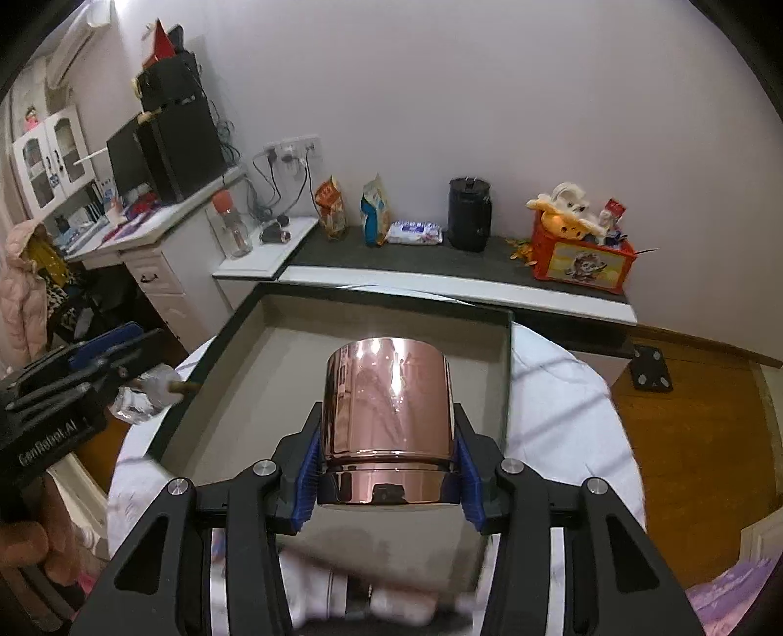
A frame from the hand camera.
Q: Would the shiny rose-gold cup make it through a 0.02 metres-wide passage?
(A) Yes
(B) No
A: (B) No
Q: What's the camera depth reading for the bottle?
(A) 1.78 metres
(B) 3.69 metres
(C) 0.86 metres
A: (C) 0.86 metres
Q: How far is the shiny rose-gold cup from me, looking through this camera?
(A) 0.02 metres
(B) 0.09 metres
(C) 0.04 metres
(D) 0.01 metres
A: (B) 0.09 metres
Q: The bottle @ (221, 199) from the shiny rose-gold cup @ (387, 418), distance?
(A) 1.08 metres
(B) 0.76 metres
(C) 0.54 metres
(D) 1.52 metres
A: (A) 1.08 metres
